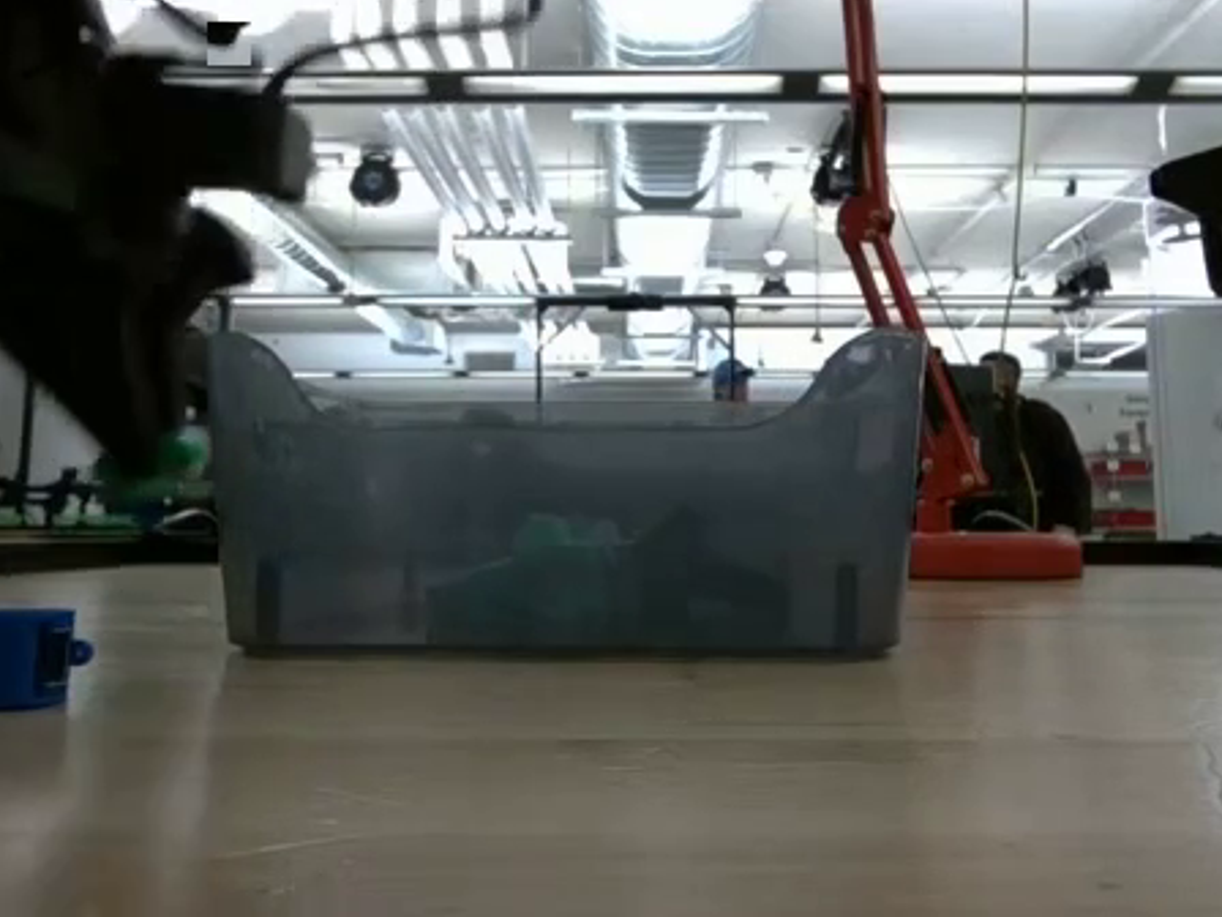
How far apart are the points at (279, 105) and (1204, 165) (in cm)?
35.5
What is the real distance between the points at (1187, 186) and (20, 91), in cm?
42.7
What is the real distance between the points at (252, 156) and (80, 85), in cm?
5.6
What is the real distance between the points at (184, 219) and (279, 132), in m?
0.092
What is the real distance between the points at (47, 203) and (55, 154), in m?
0.034
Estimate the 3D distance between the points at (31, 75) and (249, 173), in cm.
6.9
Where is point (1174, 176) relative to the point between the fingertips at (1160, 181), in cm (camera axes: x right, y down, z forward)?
0.2, -0.1, -0.6
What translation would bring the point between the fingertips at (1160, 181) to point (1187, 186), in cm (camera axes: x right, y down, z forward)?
0.7, 0.4, -0.8
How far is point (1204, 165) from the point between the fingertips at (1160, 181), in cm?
1.6
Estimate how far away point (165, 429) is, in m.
0.323
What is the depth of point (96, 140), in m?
0.287
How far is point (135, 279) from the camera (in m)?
0.299
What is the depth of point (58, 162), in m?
0.246
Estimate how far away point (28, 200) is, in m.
0.277
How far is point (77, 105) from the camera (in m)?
0.287
